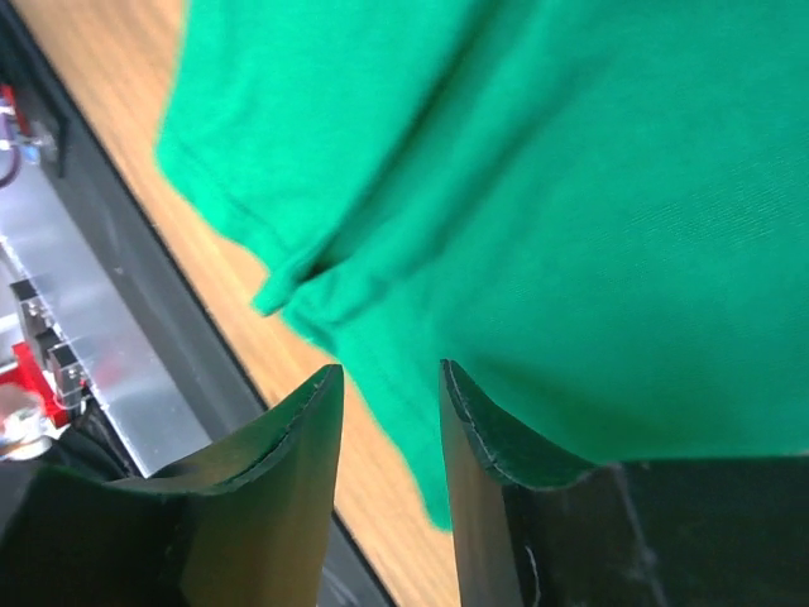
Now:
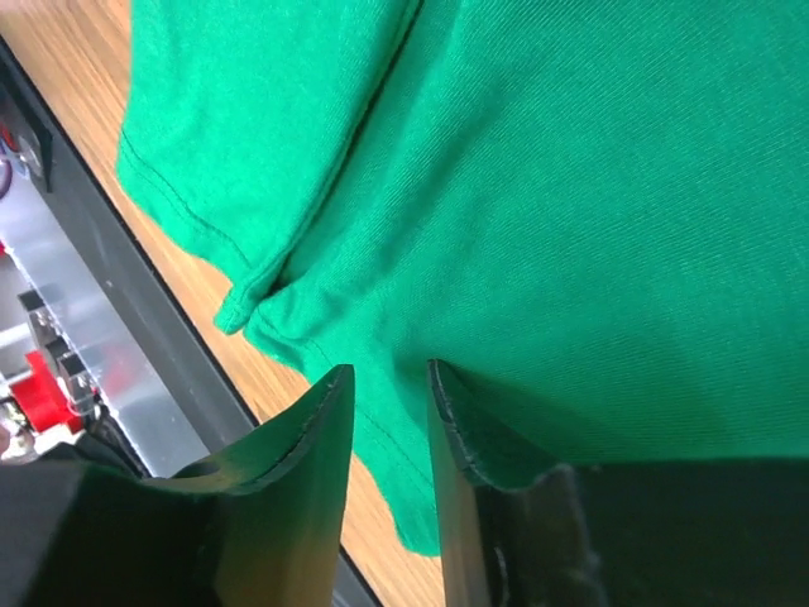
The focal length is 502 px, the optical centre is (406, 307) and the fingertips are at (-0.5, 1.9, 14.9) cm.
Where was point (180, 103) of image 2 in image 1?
[228, 89]
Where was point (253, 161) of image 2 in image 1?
[302, 147]
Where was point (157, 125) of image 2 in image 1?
[202, 111]
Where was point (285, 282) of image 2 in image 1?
[327, 265]
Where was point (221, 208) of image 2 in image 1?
[262, 193]
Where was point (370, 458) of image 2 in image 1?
[402, 439]
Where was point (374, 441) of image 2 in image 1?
[407, 423]
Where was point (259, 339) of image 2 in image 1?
[296, 321]
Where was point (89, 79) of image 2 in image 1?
[121, 65]
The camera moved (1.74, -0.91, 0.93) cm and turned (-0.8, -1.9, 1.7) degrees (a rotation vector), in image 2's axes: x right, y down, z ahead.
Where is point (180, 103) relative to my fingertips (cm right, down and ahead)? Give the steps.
Match in image 1: (228, 89)
Lens distortion: small
With the camera's turn undone = (228, 89) rotated by (0.8, 1.9, -1.7) degrees = (239, 88)
Disparity in x = 239 - 180 = 59 px
Pixels from centre = 239 - 406 = -167 px
Depth = (focal length * move right - pixels from centre * move ahead) / disparity = (502 * 1.74 - (-167) * 0.93) / 59 = (873.48 - (-155.31)) / 59 = 1028.79 / 59 = 17.4 cm
Right of the camera = (x - centre x) * depth / focal length = (180 - 406) * 17.4 / 502 = -7.8 cm
Down from the camera = (y - centre y) * depth / focal length = (103 - 307) * 17.4 / 502 = -7.1 cm
From the fingertips = (right, down, depth) - fingertips = (-7.8, -7.1, 17.4) - (-0.5, 1.9, 14.9) = (-7.3, -9.0, 2.5) cm
Between the fingers? no
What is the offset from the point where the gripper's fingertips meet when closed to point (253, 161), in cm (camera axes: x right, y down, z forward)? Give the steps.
Match in image 1: (302, 147)
Lens distortion: small
With the camera's turn undone = (302, 147) rotated by (0.8, 1.9, -1.7) degrees = (314, 143)
Disparity in x = 314 - 253 = 61 px
Pixels from centre = 314 - 406 = -92 px
Depth = (focal length * move right - pixels from centre * move ahead) / disparity = (502 * 1.74 - (-92) * 0.93) / 61 = (873.48 - (-85.56)) / 61 = 959.04 / 61 = 15.7 cm
Right of the camera = (x - centre x) * depth / focal length = (253 - 406) * 15.7 / 502 = -4.8 cm
Down from the camera = (y - centre y) * depth / focal length = (161 - 307) * 15.7 / 502 = -4.6 cm
From the fingertips = (right, down, depth) - fingertips = (-4.8, -4.6, 15.7) - (-0.5, 1.9, 14.9) = (-4.3, -6.5, 0.8) cm
Between the fingers? no
